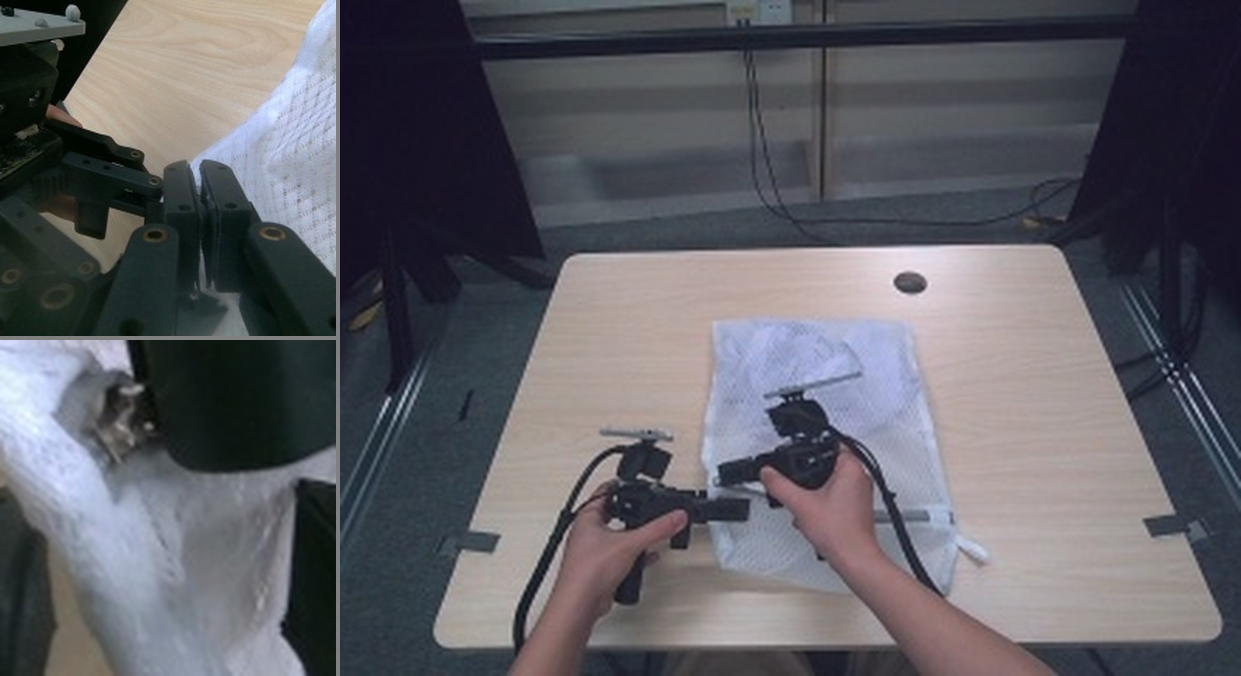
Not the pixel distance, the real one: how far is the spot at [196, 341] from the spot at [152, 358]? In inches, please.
0.3 inches
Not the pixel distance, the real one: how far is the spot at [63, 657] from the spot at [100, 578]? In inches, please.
3.2 inches
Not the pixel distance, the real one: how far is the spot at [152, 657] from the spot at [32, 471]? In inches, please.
1.3 inches
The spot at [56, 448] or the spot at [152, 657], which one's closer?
the spot at [56, 448]
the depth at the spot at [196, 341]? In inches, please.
2.8 inches
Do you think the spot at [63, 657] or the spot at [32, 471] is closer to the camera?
the spot at [32, 471]
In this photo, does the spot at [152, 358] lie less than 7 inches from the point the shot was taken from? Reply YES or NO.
YES
